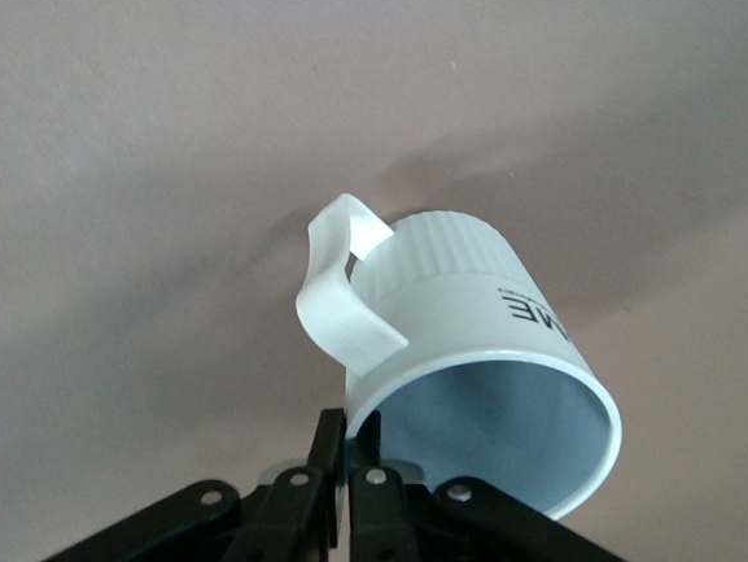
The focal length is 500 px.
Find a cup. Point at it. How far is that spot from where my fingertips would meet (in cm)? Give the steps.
Where the fingertips would meet: pixel (351, 435), depth ≈ 16.4 cm
Cup: pixel (442, 331), depth ≈ 14.1 cm
Forward = object depth − fingertip depth = 14.1 − 16.4 = -2.3 cm
Right of the fingertips ≈ 2.7 cm
Down from the fingertips ≈ -3.8 cm
Total distance = √(forward² + right² + down²) = √((-2.3)² + 2.7² + (-3.8)²) = 5.2 cm
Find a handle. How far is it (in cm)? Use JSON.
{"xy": [336, 318], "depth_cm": 14.2}
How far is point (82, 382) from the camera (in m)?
0.27
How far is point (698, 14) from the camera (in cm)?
20.7
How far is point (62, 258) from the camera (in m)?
0.24
